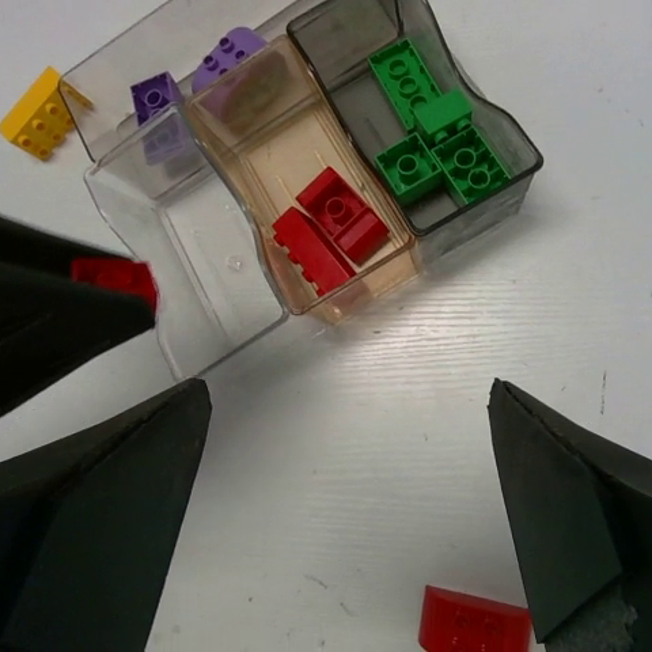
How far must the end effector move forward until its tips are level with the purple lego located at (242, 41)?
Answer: 29.5 cm.
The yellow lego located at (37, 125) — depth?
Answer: 39.8 cm.
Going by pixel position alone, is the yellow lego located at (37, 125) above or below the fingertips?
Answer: Above.
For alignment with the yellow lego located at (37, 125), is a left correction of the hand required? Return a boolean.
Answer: True
